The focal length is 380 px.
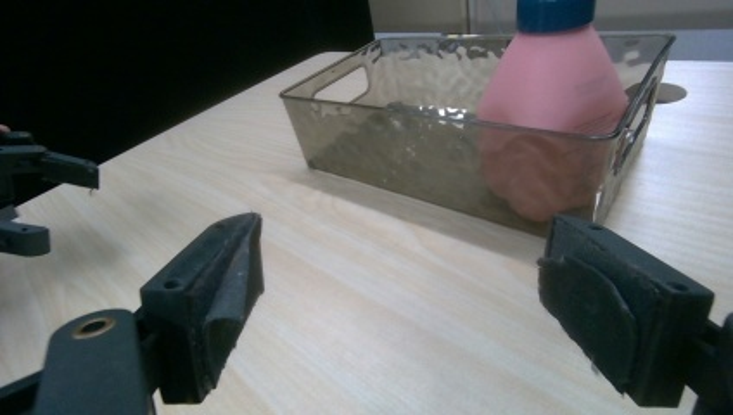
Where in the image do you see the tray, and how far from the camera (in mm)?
(415, 156), 265 mm

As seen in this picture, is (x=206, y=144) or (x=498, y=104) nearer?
(x=498, y=104)

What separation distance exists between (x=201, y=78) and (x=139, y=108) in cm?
21.5

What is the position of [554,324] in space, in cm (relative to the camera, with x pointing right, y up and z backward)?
(9.7, -6.0, -19.2)

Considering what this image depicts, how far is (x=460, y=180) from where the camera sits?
0.826 ft

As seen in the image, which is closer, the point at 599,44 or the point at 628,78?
the point at 599,44

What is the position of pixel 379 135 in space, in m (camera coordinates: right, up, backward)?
(0.010, 0.052, -0.276)

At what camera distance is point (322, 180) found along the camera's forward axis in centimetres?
35.2

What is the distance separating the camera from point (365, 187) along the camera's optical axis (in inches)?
12.80

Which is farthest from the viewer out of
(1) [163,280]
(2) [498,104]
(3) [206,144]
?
(3) [206,144]

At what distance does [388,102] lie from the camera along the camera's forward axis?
438 mm

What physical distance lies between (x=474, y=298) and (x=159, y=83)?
1108mm

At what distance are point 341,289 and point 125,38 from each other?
102.9cm

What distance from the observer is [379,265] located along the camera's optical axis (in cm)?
25.1

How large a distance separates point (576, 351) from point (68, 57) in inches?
43.26

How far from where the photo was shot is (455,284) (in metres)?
0.225

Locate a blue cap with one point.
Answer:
(555,14)

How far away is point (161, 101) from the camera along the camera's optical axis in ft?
3.436

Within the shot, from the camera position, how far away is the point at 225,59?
3.922 ft
